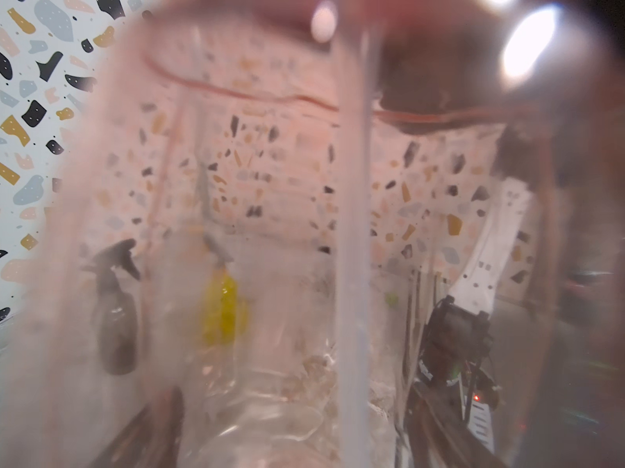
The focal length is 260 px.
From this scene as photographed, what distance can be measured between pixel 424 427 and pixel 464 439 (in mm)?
13

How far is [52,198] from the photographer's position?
0.507 meters

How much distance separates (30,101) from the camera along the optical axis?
17.78 inches

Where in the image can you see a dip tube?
(350, 283)

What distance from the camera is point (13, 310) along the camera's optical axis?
0.478 metres

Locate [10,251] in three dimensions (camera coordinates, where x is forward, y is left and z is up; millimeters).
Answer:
(461, 576, -30)

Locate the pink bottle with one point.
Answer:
(292,202)

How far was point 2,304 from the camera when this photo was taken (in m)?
0.460

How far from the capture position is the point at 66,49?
484 millimetres

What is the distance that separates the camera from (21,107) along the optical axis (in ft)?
1.445

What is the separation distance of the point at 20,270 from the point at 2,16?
41.1cm

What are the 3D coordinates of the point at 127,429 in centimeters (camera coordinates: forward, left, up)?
(6.6, 5.0, -5.0)

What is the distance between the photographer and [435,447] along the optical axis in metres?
0.070

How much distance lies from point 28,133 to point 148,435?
654 mm

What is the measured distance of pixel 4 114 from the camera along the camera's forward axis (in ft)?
1.387

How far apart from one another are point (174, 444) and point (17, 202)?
25.58 inches
